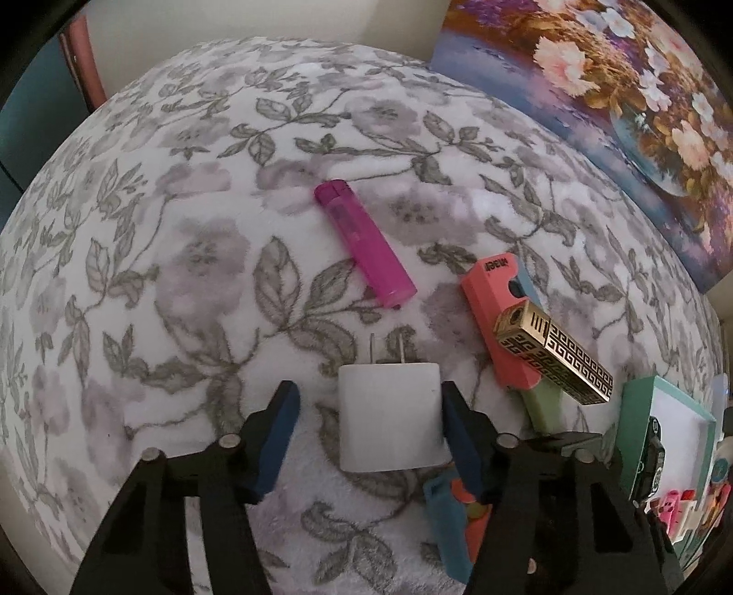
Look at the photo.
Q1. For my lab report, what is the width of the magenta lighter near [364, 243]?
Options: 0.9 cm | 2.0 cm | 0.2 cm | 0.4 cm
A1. 2.0 cm

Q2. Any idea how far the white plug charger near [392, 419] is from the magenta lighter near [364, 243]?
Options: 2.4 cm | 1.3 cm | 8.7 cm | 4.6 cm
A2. 8.7 cm

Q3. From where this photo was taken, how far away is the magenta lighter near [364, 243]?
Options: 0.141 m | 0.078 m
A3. 0.141 m

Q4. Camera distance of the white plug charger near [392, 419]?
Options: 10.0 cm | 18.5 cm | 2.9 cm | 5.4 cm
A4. 10.0 cm

